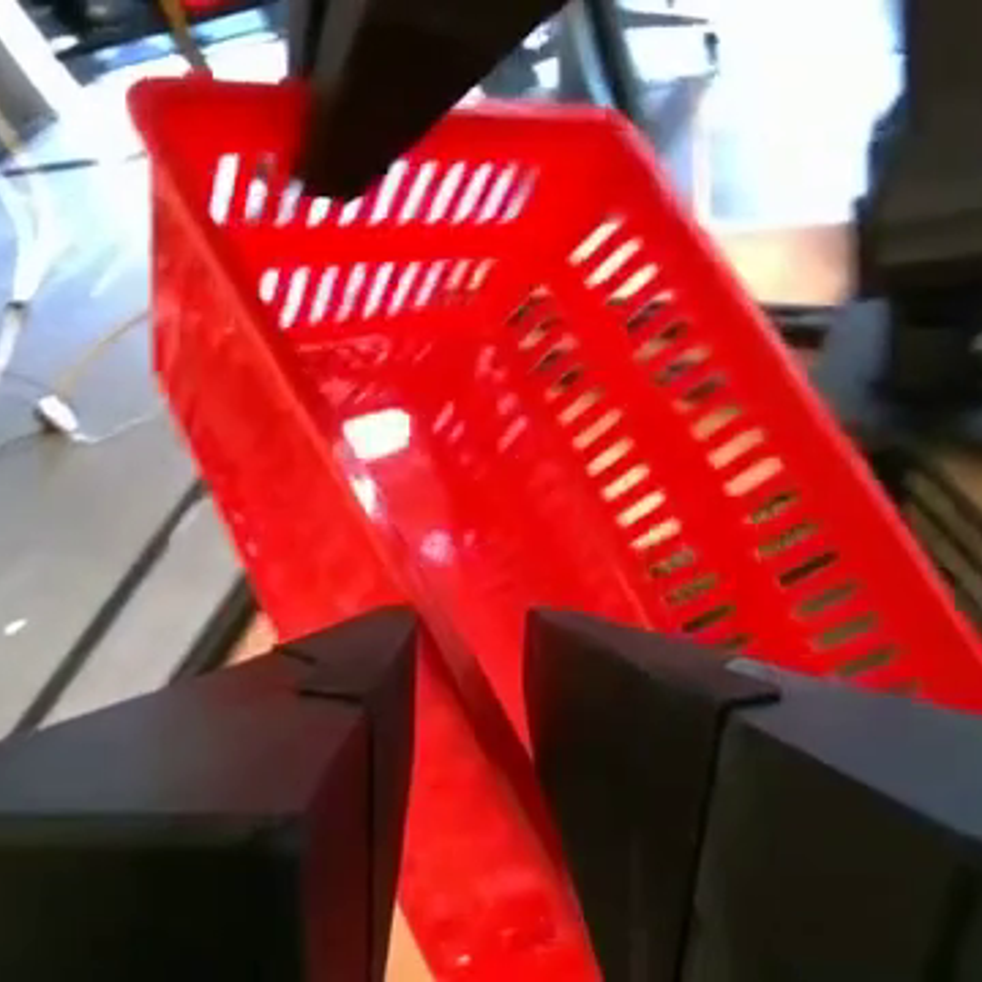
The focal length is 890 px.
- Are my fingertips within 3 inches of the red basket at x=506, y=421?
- no
